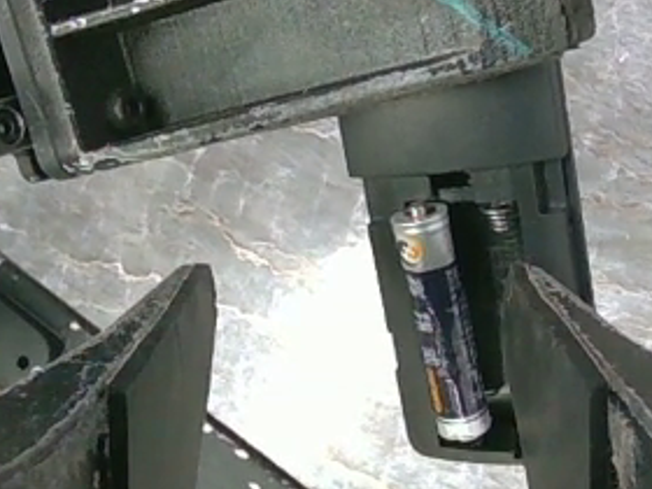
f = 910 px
Where along the depth axis is the spot at pixel (143, 431), counting from the camera? In cm, please. -> 10.4
Where along the depth axis is the spot at pixel (271, 487), counting from the camera? In cm, please. -> 37.3
Where along the depth axis is the spot at pixel (287, 327), counting from the camera? In cm, please. -> 37.6
Where along the depth axis is the spot at pixel (196, 238), counting from the camera? In cm, please. -> 39.2
Where along the depth axis is the spot at pixel (404, 397), counting from the camera? In cm, please. -> 16.8
Where along the depth axis is the spot at pixel (562, 31), counting from the camera? In cm, please. -> 12.8
